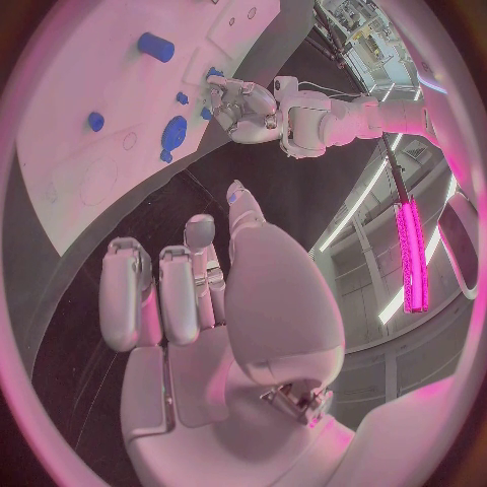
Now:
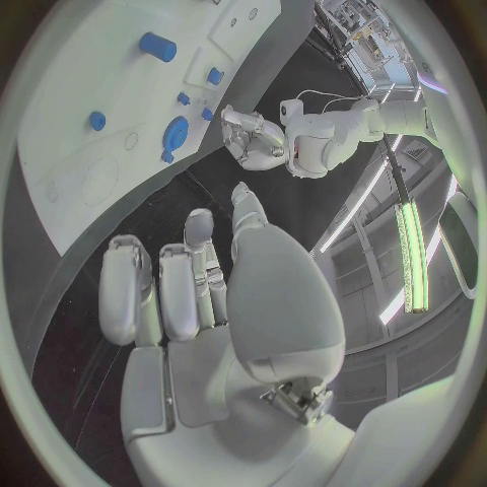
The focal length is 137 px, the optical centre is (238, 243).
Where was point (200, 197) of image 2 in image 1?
[199, 196]
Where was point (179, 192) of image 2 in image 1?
[178, 191]
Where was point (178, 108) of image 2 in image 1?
[176, 107]
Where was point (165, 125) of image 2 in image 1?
[164, 124]
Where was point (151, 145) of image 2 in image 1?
[150, 145]
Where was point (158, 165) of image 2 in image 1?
[157, 165]
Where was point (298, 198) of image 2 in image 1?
[297, 197]
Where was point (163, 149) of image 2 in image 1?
[162, 149]
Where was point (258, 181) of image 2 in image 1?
[257, 180]
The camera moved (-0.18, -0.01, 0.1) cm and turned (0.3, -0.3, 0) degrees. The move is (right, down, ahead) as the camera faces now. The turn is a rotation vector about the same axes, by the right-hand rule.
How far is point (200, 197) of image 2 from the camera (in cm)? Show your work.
In image 1: (199, 196)
Lens distortion: too large to triangulate
Estimated depth ≈ 86.1 cm
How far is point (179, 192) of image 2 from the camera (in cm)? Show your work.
In image 1: (178, 191)
Lens distortion: too large to triangulate
Estimated depth ≈ 76.2 cm
